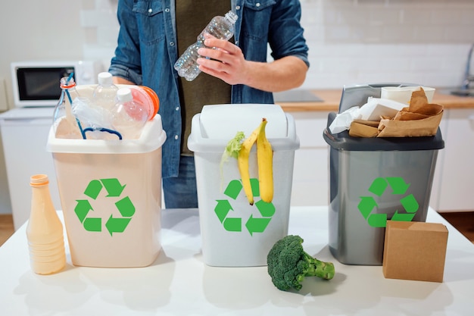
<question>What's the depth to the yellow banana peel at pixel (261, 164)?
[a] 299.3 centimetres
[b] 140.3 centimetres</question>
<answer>b</answer>
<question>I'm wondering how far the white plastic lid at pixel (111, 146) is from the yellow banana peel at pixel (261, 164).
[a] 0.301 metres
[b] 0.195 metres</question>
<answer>a</answer>
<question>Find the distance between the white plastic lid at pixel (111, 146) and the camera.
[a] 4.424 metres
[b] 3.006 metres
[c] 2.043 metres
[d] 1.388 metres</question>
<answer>d</answer>
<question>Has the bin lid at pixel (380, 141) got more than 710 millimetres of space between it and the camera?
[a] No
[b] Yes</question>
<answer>b</answer>
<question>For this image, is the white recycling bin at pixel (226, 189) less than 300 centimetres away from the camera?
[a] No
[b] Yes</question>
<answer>b</answer>
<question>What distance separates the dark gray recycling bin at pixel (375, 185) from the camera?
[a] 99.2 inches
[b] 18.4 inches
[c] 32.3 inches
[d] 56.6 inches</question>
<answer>d</answer>
